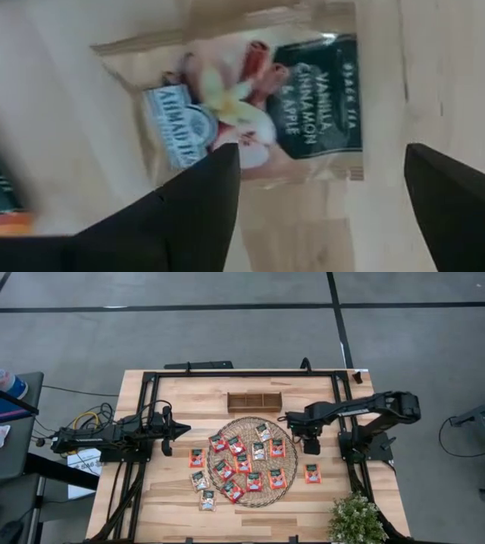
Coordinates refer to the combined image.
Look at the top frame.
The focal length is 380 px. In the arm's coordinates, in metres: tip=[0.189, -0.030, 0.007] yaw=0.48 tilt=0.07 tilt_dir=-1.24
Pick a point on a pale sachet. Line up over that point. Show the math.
Pale sachet: pixel (256, 100)
Going straight down, the gripper lands at: (319, 121)
Gap right in the picture ~ -0.020 m
Gap up in the picture ~ 0.008 m
Picture right, in the arm's axes = (cos(yaw), sin(yaw)) = (cos(0.48), sin(0.48)) = (0.887, 0.462)
Picture up, in the arm's axes = (-sin(yaw), cos(yaw)) = (-0.462, 0.887)
Move = gap right * picture right + gap up * picture up = -0.020 * (0.887, 0.462) + 0.008 * (-0.462, 0.887) = (-0.021, -0.002) m
Goal = tip + move = (0.189, -0.030) + (-0.021, -0.002) = (0.168, -0.032) m
Distance to move = sqrt((-0.021)**2 + (-0.002)**2) = 0.021 m
Lined up before moving (within 0.02 m)? 0.021 >= 0.02, so no
